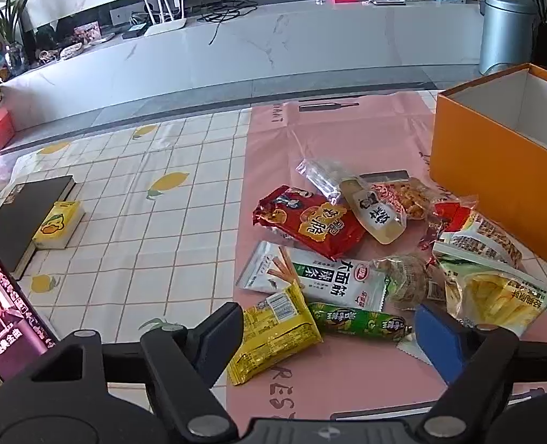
Next: the spot at (277, 109) or the spot at (376, 362), which is closer to the camera? Answer in JSON. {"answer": "spot at (376, 362)"}
How far into the scene is the small yellow box, counting from the camera in mm? Answer in JSON. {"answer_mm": 472}
Find the pink mat. Give the pixel, then the depth in mm. Answer in JSON. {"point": [273, 135], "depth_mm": 566}
Locate a green sausage stick and estimate the distance from the camera (mm). Answer in JSON. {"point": [359, 323], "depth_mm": 310}
